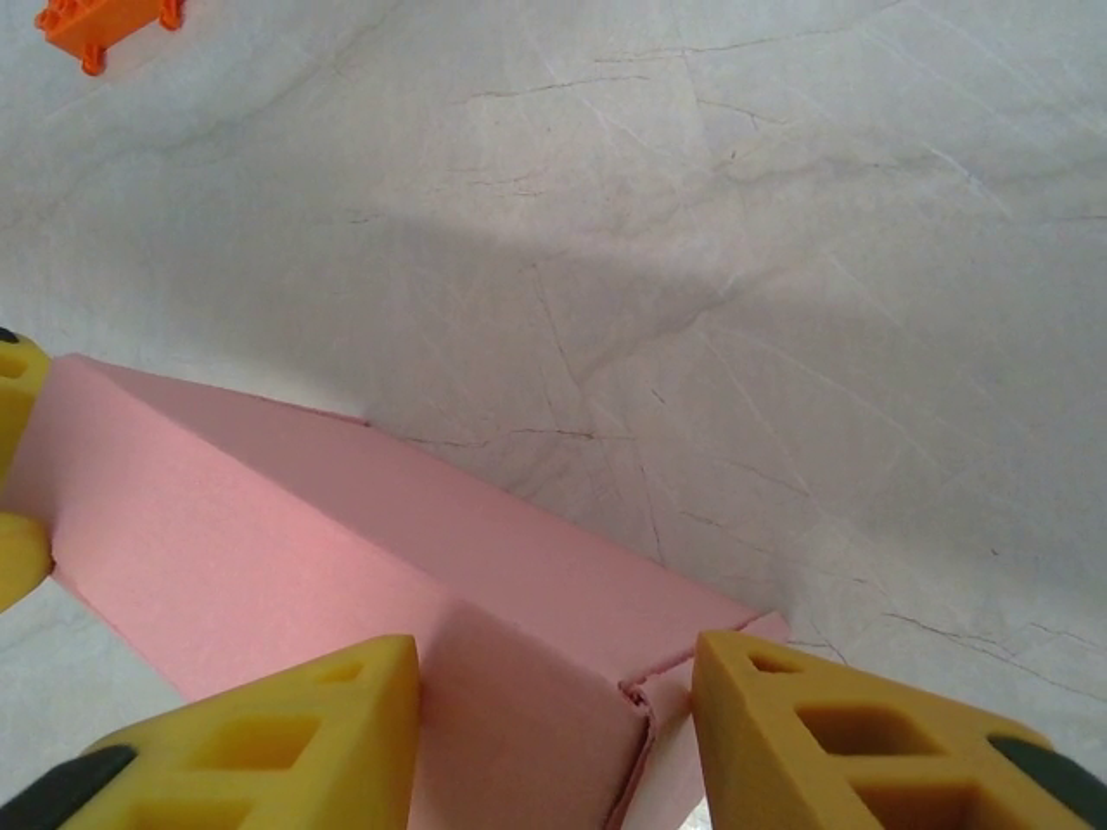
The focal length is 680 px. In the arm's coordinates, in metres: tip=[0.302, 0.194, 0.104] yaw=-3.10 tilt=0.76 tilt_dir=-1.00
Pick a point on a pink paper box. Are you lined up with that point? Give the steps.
Pink paper box: pixel (248, 535)
Spot straight below the gripper: (556, 673)
Offset right in the picture ≈ -0.056 m
Offset up in the picture ≈ 0.019 m
Picture right, in the arm's axes = (cos(yaw), sin(yaw)) = (cos(-3.10), sin(-3.10)) = (-0.999, -0.042)
Picture up, in the arm's axes = (-sin(yaw), cos(yaw)) = (0.042, -0.999)
Move = offset right × picture right + offset up × picture up = -0.056 × (-0.999, -0.042) + 0.019 × (0.042, -0.999) = (0.057, -0.017) m
Goal = tip + move = (0.302, 0.194) + (0.057, -0.017) = (0.359, 0.177) m
Distance to move = √(0.057² + (-0.017)²) = 0.059 m
Lined up (within 0.02 m)? 0.059 ≥ 0.02, so no
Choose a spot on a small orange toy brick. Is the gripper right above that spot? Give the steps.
Small orange toy brick: pixel (82, 26)
Spot straight below the gripper: (556, 673)
Offset right in the picture ≈ -0.299 m
Offset up in the picture ≈ 0.276 m
Picture right, in the arm's axes = (cos(yaw), sin(yaw)) = (cos(-3.10), sin(-3.10)) = (-0.999, -0.042)
Picture up, in the arm's axes = (-sin(yaw), cos(yaw)) = (0.042, -0.999)
Move = offset right × picture right + offset up × picture up = -0.299 × (-0.999, -0.042) + 0.276 × (0.042, -0.999) = (0.310, -0.263) m
Goal = tip + move = (0.302, 0.194) + (0.310, -0.263) = (0.612, -0.069) m
Distance to move = √(0.310² + (-0.263)²) = 0.407 m
Lined up (within 0.02 m)? 0.407 ≥ 0.02, so no
